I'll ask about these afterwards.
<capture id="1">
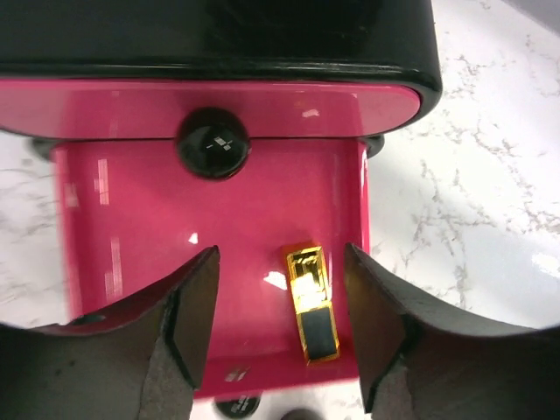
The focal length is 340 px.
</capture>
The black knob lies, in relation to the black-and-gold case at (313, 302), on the left side of it in the image.
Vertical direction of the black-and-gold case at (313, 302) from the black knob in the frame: down
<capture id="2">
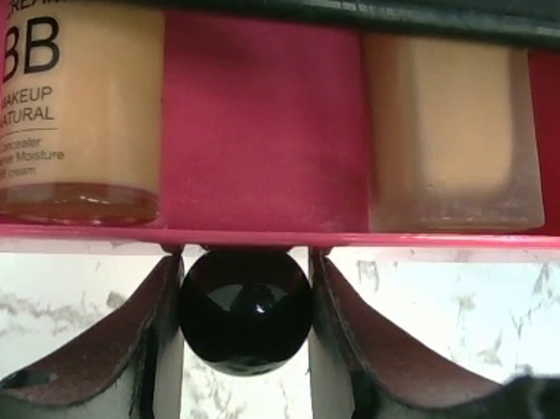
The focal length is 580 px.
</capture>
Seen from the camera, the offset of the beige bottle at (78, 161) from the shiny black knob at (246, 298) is 3.1cm left, 2.8cm up and 1.7cm back.
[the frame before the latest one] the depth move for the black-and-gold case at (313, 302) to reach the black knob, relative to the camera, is closer
